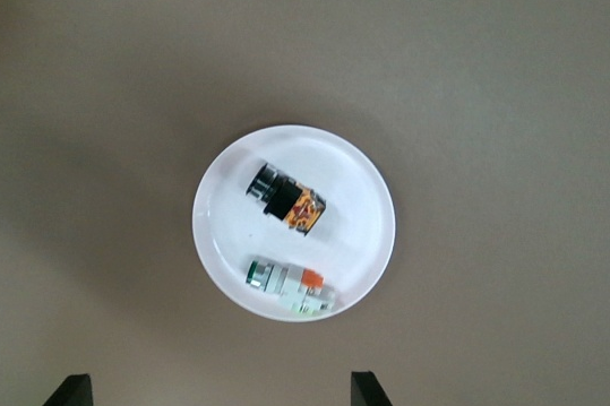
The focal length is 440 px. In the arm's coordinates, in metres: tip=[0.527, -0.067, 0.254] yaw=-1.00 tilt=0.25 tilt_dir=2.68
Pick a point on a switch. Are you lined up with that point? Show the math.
Switch: at (286, 200)
Spot straight below the gripper: (293, 225)
Gap right in the image: about -0.007 m
Gap up in the image: about 0.022 m
Image right, in the arm's axes = (cos(yaw), sin(yaw)) = (cos(-1.00), sin(-1.00)) = (0.540, -0.841)
Image up, in the arm's axes = (-sin(yaw), cos(yaw)) = (0.841, 0.540)
Move = gap right * image right + gap up * image up = -0.007 * (0.540, -0.841) + 0.022 * (0.841, 0.540) = (0.015, 0.018) m
Target = tip + move = (0.527, -0.067) + (0.015, 0.018) = (0.542, -0.049) m
Distance to move = sqrt(0.015^2 + 0.018^2) = 0.023 m
Lined up (within 0.02 m)? 0.023 >= 0.02, so no
